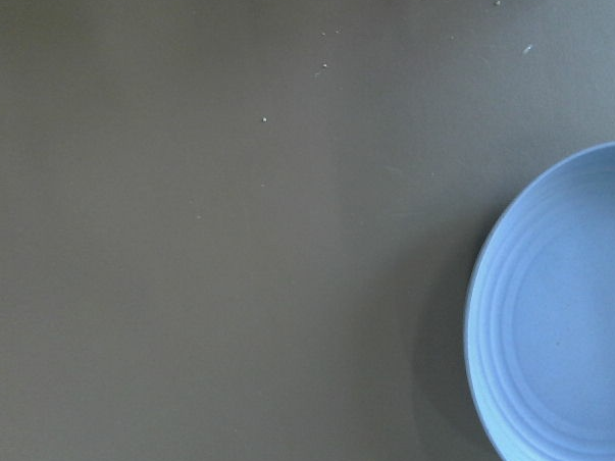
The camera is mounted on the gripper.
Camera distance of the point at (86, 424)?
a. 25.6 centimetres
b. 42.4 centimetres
a.
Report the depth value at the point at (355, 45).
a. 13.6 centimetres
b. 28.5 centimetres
b.
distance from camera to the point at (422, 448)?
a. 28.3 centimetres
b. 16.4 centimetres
a.
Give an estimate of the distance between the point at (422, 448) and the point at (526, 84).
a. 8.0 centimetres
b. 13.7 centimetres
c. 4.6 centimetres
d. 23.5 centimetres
d.
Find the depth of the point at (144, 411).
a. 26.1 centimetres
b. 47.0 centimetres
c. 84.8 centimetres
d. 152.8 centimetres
a.
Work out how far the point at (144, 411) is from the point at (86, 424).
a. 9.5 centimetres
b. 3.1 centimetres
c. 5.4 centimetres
b.
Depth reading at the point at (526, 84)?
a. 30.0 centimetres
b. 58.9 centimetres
a.
